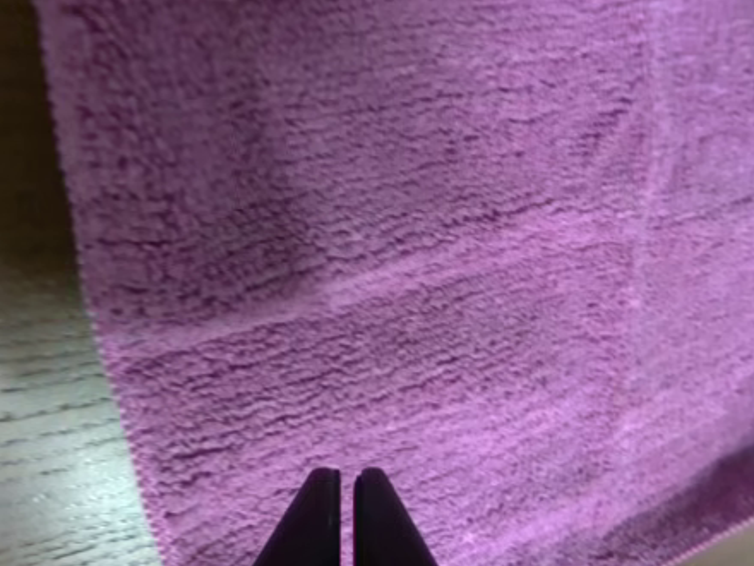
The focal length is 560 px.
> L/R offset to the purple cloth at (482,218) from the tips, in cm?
right: 3.5
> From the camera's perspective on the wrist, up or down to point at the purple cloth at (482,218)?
up
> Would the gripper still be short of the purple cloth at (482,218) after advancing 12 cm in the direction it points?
No.
